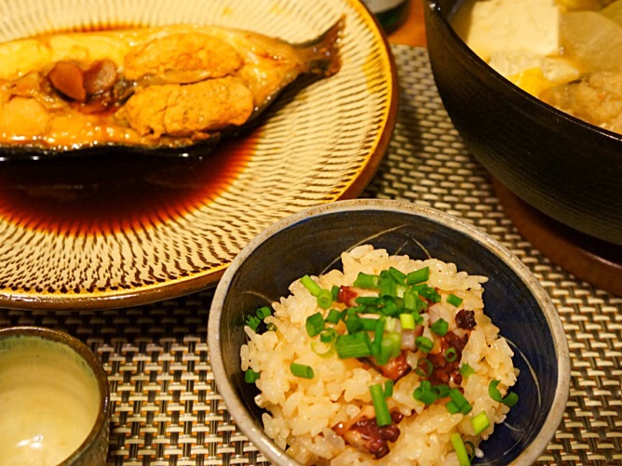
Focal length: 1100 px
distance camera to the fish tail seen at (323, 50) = 48 cm
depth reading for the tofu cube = 48 cm
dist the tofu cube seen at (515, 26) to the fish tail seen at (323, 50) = 8 cm
